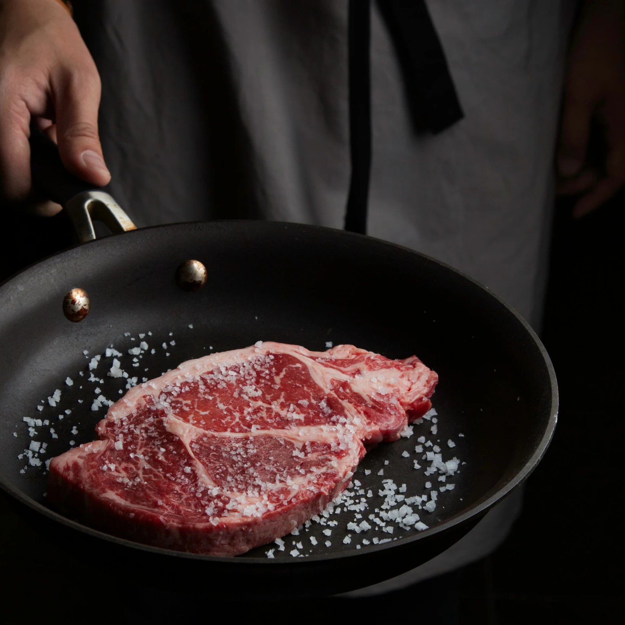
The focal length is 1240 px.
Question: what is distance of the pan rim to the camera
A) 0.474 m B) 0.691 m
Answer: A

Question: Does the raw steak lie farther from the camera than the surface at (405, 227)?
A) Yes B) No
Answer: B

Question: From where this photo was taken, how far away is the pan handle at (73, 190)?
A) 0.290 m B) 0.634 m
Answer: B

Question: Quick one: depth of the frying pan at (245, 315)?
A) 1.013 m B) 0.657 m
Answer: B

Question: what's the real distance the raw steak at (236, 445) to the pan handle at (73, 190)
A) 0.168 m B) 0.088 m
Answer: A

Question: Distance between the frying pan at (245, 315) and the pan rim at (267, 561) please
A) 0.207 m B) 0.137 m C) 0.476 m D) 0.314 m
Answer: A

